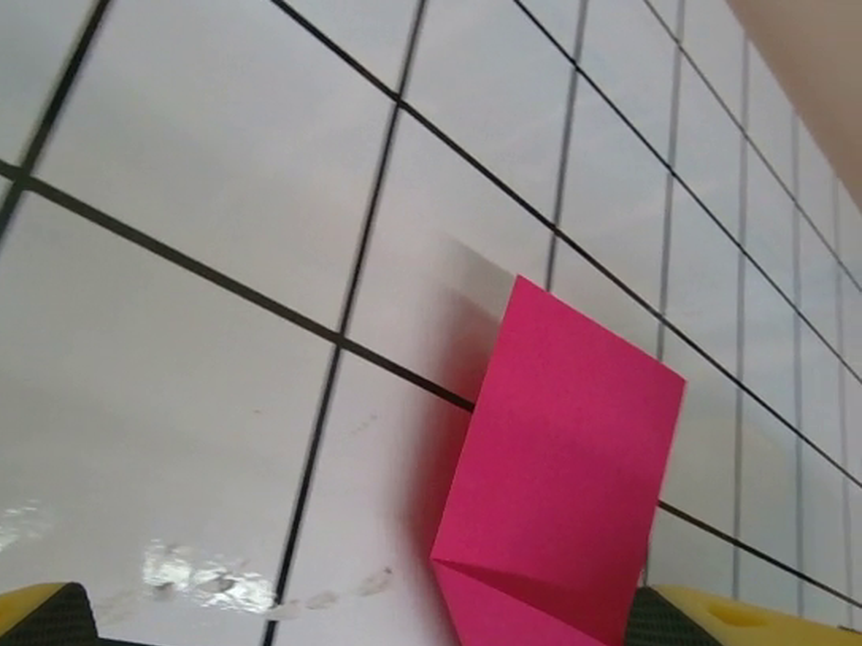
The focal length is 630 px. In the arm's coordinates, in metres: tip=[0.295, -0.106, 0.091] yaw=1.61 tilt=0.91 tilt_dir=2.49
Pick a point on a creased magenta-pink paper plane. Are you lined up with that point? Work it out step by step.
Creased magenta-pink paper plane: at (538, 554)
Spot straight below the gripper: (150, 569)
Offset right in the picture: about 0.122 m
Offset up in the picture: about -0.001 m
Picture right, in the arm's axes = (cos(yaw), sin(yaw)) = (cos(1.61), sin(1.61)) = (-0.039, 0.999)
Picture up, in the arm's axes = (-sin(yaw), cos(yaw)) = (-0.999, -0.039)
Move = offset right * picture right + offset up * picture up = 0.122 * (-0.039, 0.999) + (-0.001) * (-0.999, -0.039) = (-0.004, 0.122) m
Target = tip + move = (0.295, -0.106) + (-0.004, 0.122) = (0.291, 0.016) m
Distance to move = sqrt((-0.004)^2 + 0.122^2) = 0.122 m
Lined up (within 0.02 m)? 0.122 >= 0.02, so no
